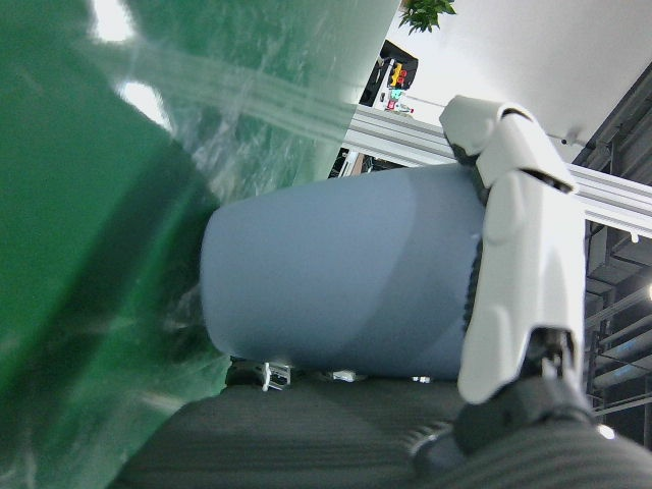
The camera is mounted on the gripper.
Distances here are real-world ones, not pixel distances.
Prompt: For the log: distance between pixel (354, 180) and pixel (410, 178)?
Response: Roughly 2.3cm

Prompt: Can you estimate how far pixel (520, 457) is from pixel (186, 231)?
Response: Roughly 14.9cm

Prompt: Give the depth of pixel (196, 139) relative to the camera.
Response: Roughly 17.0cm

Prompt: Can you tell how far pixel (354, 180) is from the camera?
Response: Roughly 17.5cm

